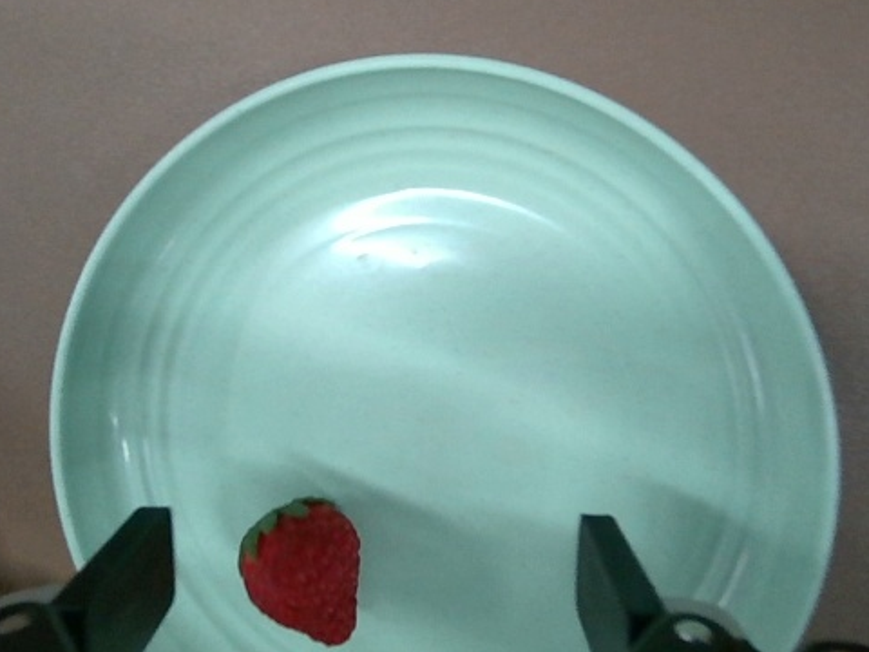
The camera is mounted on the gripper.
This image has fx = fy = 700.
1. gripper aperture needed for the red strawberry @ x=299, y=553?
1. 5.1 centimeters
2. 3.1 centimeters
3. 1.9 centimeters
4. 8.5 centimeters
2
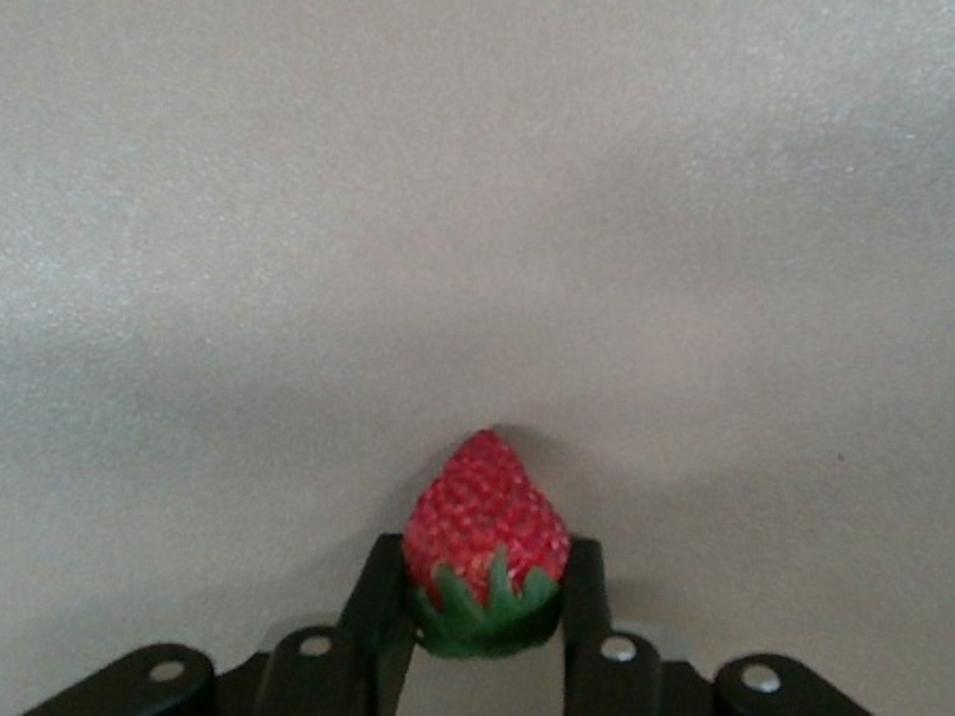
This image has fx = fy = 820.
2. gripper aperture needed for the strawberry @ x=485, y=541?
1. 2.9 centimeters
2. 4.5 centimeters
1
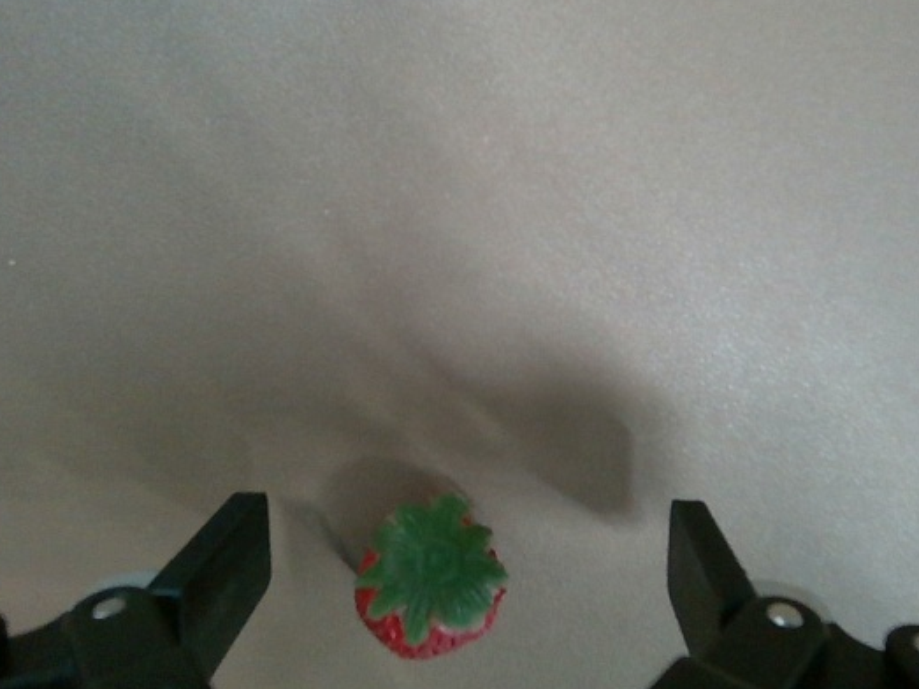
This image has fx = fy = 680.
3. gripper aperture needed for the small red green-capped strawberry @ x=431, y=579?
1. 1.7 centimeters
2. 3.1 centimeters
2
